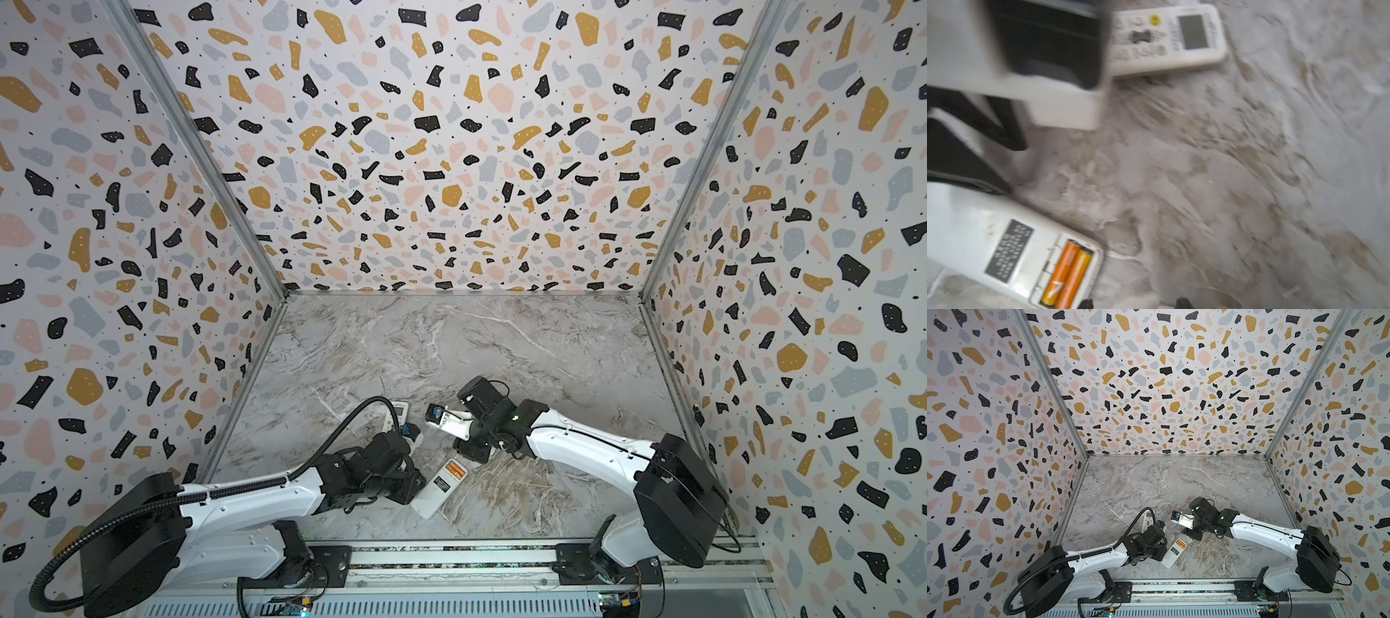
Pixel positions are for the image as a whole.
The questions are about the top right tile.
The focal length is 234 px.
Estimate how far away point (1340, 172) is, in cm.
22.0
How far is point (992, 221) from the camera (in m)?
0.161
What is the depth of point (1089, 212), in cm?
18.8
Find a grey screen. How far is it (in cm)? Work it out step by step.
Position in the image: (1193, 32)
Endpoints: (1191, 14), (1197, 49)
Size in pixels = sqrt((1197 - 1191)**2 + (49 - 14)**2) = 36 px
Physical size ~ 2.9 cm
Depth = focal length * physical size / size in pixels = 234 * 2.9 / 36 = 18.9 cm
